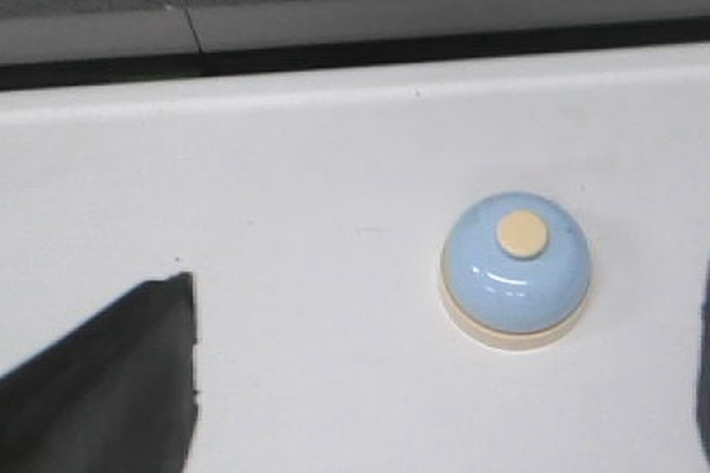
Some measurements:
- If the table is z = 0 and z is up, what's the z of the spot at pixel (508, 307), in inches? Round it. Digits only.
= 1
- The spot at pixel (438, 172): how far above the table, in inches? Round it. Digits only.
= 0
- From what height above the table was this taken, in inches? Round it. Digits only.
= 13
